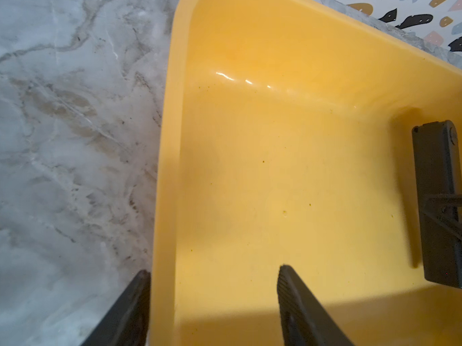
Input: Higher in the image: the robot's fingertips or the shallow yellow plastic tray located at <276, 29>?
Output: The shallow yellow plastic tray located at <276, 29>
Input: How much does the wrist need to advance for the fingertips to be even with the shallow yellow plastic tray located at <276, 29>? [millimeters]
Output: 104 millimeters
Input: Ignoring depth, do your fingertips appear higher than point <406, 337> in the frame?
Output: Yes
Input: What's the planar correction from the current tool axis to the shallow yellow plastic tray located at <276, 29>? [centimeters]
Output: Right: 4.3 centimeters, up: 8.8 centimeters
